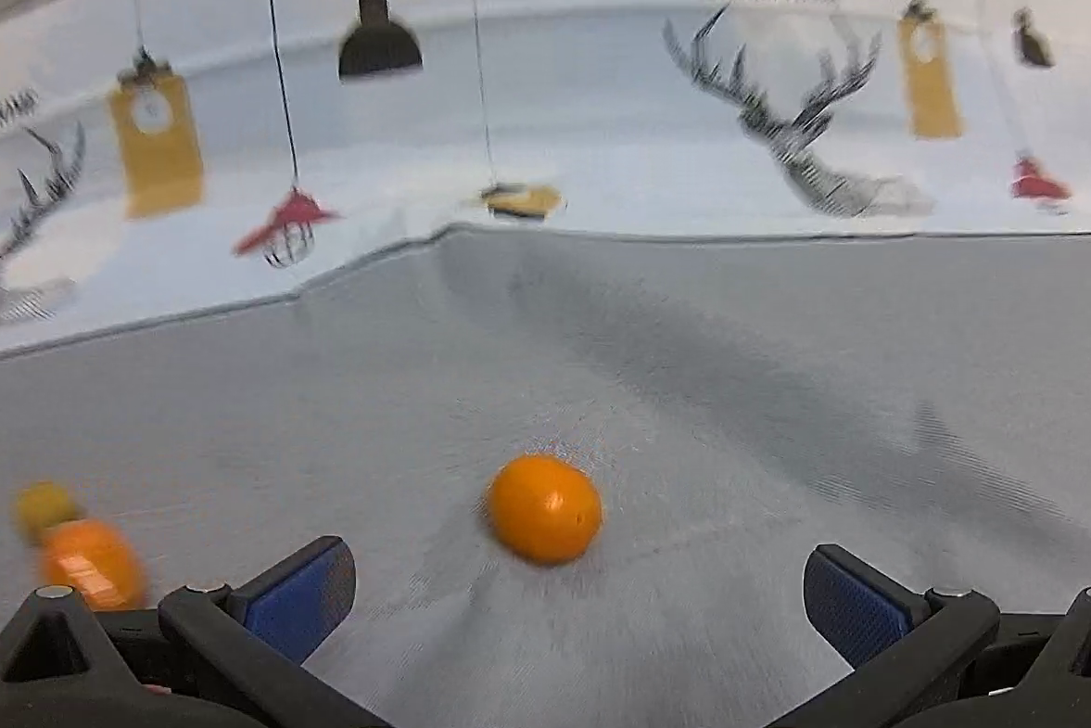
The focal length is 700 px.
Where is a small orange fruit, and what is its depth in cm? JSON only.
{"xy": [546, 508], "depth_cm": 21.6}
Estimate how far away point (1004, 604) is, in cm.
19.5
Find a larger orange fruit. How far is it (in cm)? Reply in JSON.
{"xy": [92, 564], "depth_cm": 17.7}
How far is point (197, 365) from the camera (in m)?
0.293
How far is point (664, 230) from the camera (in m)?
0.387
